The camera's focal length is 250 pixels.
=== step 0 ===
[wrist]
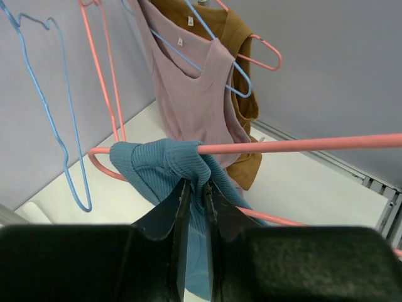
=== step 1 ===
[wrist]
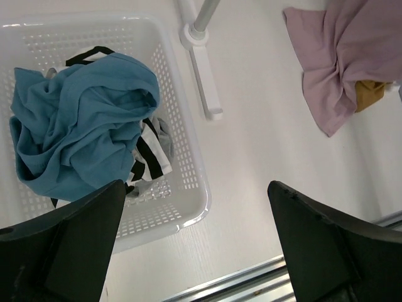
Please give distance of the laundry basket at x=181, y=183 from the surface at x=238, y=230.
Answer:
Approximately 16.2 centimeters
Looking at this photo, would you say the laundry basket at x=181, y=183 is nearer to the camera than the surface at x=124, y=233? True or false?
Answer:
False
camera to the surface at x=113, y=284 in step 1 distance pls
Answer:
Approximately 41.7 centimeters
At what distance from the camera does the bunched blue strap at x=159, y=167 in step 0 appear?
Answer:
Approximately 14.1 centimeters
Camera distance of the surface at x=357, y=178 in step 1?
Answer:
Approximately 59.2 centimeters
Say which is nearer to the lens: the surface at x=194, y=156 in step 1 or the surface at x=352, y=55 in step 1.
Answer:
The surface at x=194, y=156 in step 1
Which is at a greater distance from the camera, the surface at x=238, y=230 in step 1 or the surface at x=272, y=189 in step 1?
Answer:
The surface at x=238, y=230 in step 1
